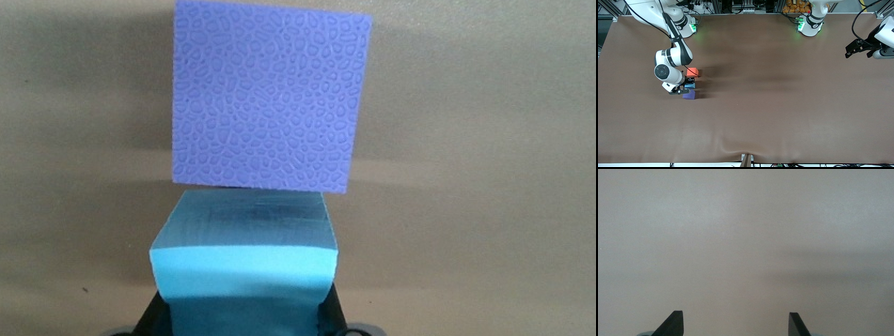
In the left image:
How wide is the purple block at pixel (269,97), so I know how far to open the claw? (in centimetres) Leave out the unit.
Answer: 5.8
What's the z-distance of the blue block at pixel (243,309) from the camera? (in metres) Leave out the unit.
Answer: 0.133
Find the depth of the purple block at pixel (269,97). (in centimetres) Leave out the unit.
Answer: 13.1
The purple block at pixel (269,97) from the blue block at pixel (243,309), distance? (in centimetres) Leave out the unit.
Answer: 6.9
